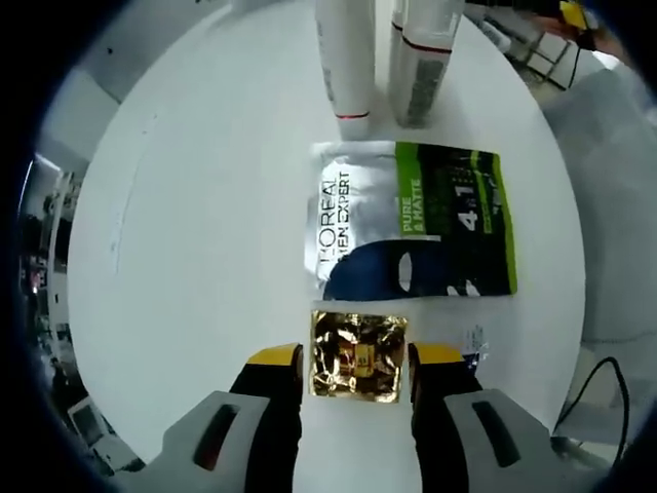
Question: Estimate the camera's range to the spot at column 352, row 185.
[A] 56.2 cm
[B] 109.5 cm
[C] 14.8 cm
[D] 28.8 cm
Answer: C

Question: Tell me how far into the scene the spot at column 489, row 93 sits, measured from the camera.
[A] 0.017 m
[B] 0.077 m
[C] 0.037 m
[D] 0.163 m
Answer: D

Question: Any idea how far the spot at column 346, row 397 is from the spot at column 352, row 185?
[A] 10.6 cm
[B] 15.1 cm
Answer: B

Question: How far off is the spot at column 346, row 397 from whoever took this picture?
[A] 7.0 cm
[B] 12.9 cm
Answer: B

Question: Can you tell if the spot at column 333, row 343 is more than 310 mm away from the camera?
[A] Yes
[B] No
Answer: B

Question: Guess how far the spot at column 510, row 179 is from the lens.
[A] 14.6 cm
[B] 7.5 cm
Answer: A

